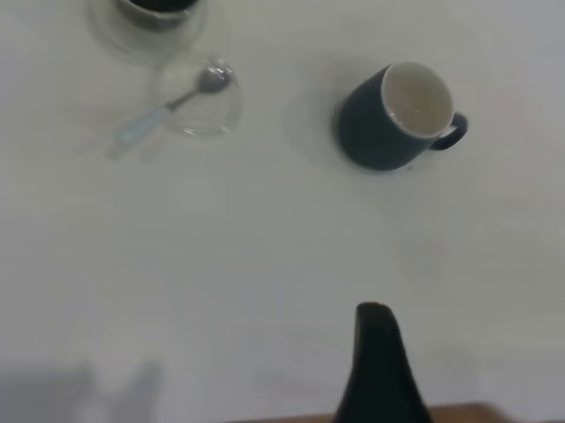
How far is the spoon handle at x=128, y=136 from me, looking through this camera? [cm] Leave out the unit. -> 48.3
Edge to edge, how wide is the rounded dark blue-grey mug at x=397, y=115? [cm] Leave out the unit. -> 11.6
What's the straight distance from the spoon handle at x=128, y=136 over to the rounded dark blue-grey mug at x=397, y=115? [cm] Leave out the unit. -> 24.4
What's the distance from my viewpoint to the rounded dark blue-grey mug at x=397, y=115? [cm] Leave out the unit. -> 49.7
